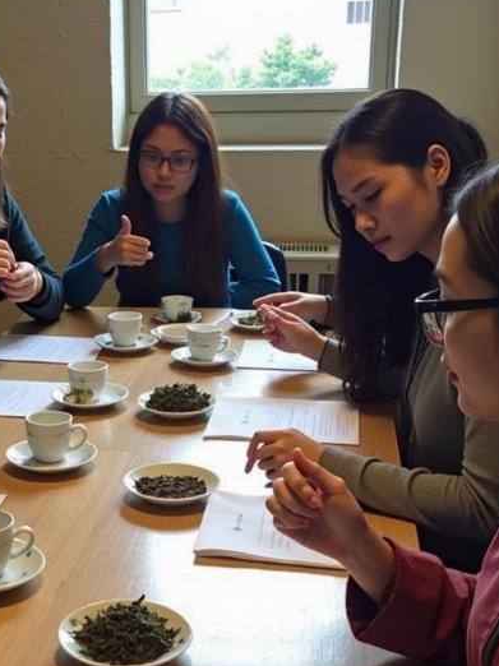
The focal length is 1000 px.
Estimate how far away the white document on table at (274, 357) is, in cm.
222.3
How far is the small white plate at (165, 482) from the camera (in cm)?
156.1
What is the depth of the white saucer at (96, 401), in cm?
193.1
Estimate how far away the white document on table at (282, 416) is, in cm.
183.9
